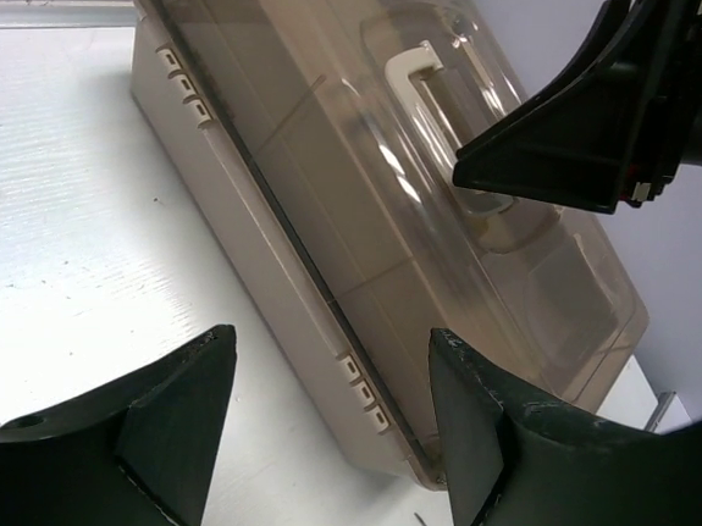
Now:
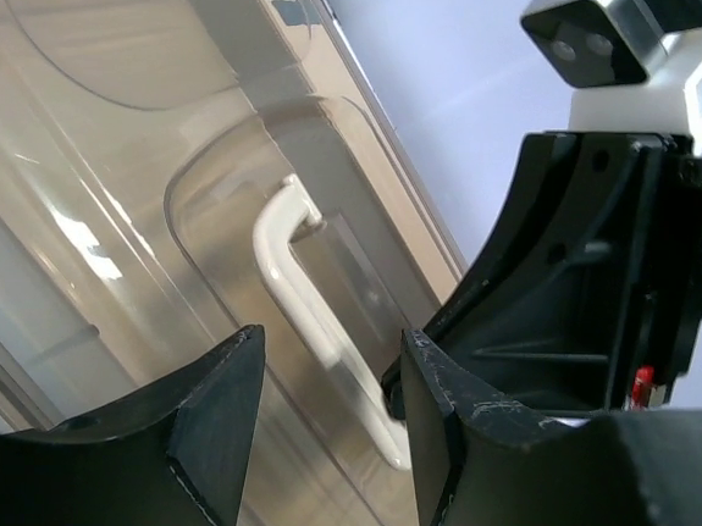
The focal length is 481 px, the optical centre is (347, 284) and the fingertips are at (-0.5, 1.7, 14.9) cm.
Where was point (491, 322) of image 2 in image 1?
[534, 127]
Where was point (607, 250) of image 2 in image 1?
[633, 70]
